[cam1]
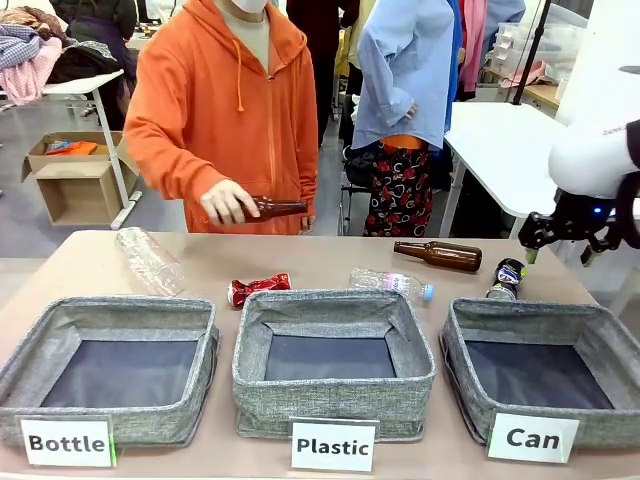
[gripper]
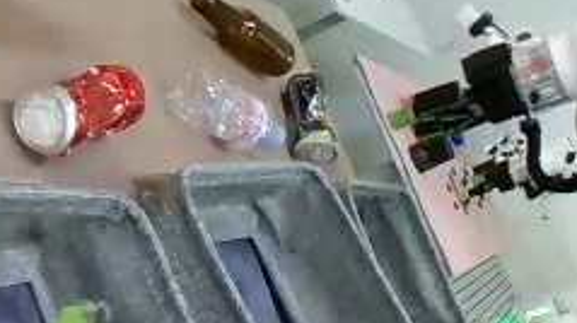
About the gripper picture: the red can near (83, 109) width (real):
5cm
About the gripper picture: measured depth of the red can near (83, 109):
61cm
